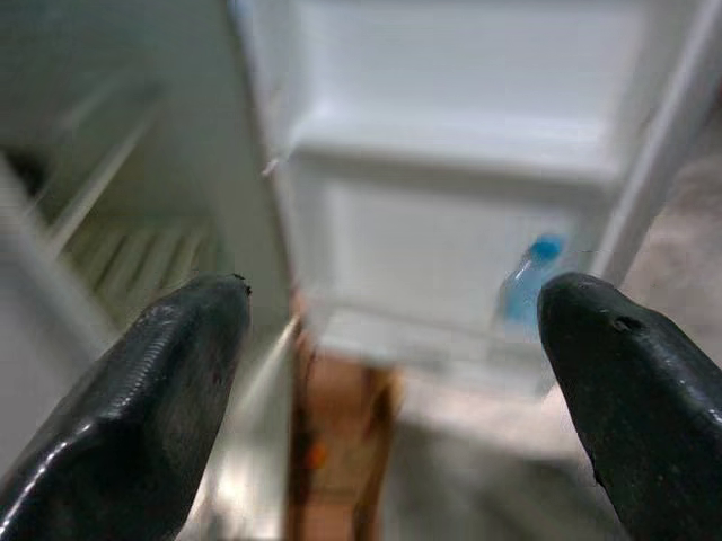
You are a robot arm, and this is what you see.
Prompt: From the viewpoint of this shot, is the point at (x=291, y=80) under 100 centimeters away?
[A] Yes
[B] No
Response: [A] Yes

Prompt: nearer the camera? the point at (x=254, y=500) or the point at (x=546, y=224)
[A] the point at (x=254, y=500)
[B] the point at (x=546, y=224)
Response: [B] the point at (x=546, y=224)

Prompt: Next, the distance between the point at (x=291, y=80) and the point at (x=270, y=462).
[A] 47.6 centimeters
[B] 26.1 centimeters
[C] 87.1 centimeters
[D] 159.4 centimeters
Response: [A] 47.6 centimeters

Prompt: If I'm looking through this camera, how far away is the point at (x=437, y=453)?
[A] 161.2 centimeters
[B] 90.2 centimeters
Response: [B] 90.2 centimeters

